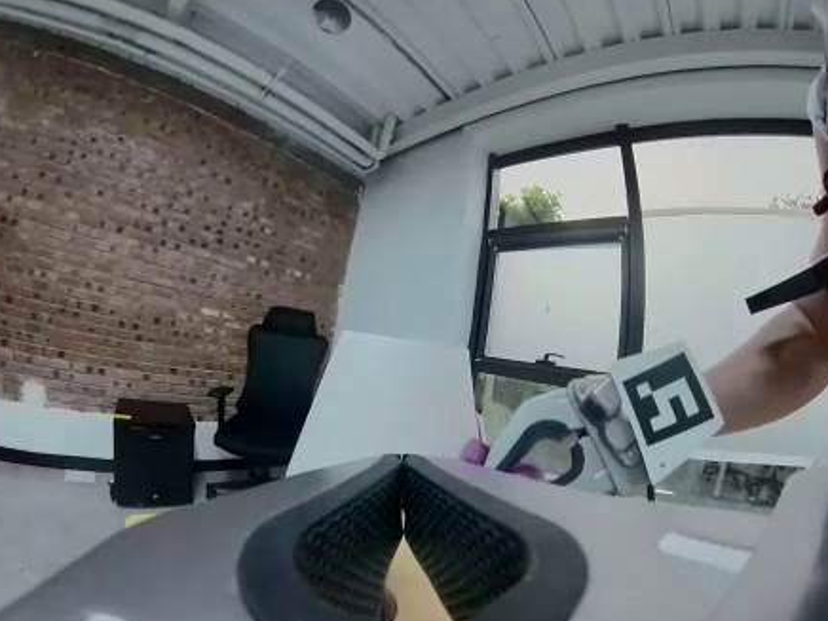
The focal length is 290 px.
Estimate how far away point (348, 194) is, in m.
2.439
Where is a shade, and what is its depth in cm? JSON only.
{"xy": [369, 399], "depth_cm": 24.1}
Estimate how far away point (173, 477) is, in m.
1.144
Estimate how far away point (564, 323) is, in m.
1.480
